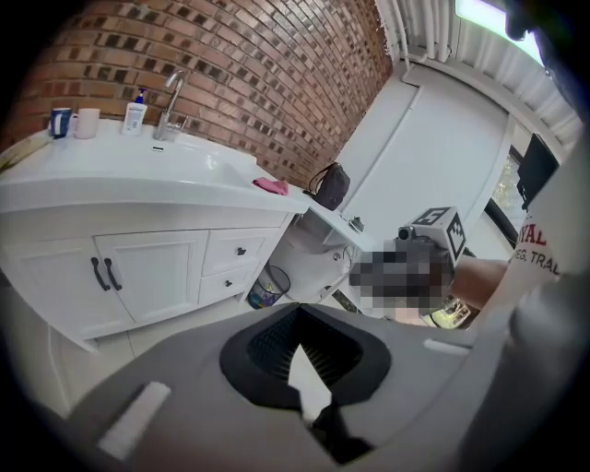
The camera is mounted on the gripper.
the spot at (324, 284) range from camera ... 0.940 meters
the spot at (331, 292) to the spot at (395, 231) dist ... 0.787 meters
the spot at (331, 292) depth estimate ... 0.917 meters
